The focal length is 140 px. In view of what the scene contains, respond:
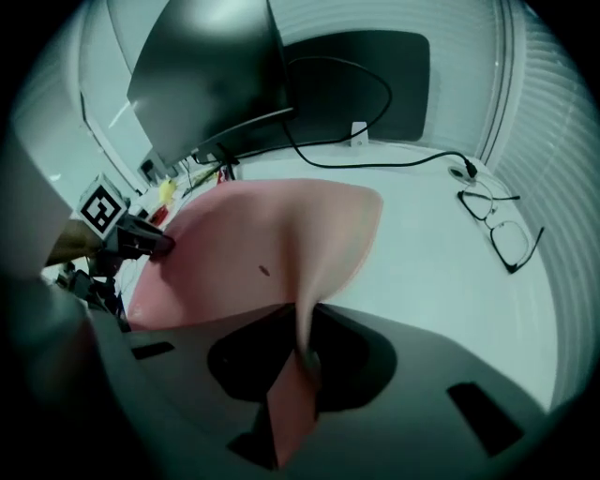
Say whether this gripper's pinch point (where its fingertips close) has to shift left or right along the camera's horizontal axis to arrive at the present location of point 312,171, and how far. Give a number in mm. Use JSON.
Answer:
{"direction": "right", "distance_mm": 29}

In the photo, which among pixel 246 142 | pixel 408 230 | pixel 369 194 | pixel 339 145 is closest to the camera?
pixel 408 230

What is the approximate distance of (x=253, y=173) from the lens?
1.098ft

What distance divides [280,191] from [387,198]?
0.525ft

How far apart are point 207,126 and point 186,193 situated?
34.8 centimetres

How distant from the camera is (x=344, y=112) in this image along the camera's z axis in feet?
0.79

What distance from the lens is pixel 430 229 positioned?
5.47 inches

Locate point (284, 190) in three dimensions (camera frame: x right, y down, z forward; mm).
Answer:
(-27, -73, 212)

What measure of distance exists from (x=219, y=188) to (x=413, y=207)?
1.196 feet

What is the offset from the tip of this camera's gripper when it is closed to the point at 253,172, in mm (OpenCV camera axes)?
(-118, -221, 231)

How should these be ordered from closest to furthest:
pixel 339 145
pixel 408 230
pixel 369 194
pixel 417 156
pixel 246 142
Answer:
pixel 408 230, pixel 369 194, pixel 417 156, pixel 339 145, pixel 246 142

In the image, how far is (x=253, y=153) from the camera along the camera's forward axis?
1.327ft

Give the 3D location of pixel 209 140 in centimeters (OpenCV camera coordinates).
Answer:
(-20.5, -21.7, 24.5)

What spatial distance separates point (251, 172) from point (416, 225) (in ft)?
1.21

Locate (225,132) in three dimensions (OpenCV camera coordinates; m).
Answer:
(-0.150, -0.207, 0.221)

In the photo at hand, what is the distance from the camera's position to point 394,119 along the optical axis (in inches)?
8.46

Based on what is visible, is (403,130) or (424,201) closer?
(424,201)

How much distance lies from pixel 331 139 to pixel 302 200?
0.786 feet

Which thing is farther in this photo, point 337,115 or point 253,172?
point 253,172

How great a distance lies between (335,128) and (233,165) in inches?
12.86

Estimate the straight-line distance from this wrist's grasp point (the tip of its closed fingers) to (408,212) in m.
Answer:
0.18

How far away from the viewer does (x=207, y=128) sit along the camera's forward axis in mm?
224

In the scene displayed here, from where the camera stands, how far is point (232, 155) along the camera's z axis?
1.284 feet

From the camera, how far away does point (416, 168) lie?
0.20m

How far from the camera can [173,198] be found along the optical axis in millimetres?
483

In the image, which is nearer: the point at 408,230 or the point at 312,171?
the point at 408,230
